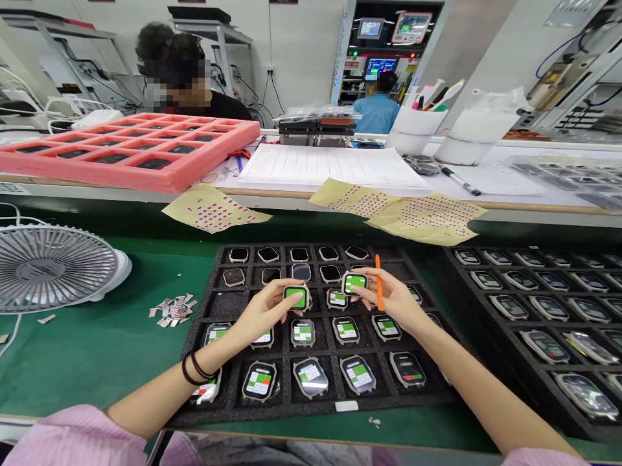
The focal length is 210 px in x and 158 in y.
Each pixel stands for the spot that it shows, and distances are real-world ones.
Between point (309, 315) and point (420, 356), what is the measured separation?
0.182 meters

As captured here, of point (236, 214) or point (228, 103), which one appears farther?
point (228, 103)

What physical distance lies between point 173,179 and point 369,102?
2.276m

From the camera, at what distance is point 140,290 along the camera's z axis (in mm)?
394

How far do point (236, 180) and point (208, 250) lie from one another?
29.5 centimetres

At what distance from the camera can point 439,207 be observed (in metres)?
0.336

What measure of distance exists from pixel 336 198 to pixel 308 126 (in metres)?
0.261

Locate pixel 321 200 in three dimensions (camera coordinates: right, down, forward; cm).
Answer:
(1.5, -6.6, 31.8)

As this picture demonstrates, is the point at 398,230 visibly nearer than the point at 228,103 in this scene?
Yes

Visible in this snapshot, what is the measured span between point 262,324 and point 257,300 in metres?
0.040

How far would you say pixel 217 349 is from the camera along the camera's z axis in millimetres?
242

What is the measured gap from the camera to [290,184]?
1.038ft

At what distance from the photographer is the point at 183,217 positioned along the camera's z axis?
362 mm

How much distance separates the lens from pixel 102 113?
49.7 centimetres

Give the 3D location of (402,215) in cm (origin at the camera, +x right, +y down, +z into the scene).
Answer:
(14.9, -3.8, 35.2)

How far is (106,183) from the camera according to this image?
279 millimetres

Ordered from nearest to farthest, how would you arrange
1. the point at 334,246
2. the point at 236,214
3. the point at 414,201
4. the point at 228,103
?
the point at 414,201
the point at 236,214
the point at 334,246
the point at 228,103

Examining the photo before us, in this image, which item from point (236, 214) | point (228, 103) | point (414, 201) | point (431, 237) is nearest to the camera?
point (414, 201)

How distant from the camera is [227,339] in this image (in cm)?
24.8

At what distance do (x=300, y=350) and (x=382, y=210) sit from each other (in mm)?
311

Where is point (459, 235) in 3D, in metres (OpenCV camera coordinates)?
(0.258, 0.006, 0.383)

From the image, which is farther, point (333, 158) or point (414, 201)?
point (333, 158)

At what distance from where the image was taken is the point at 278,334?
0.327 metres
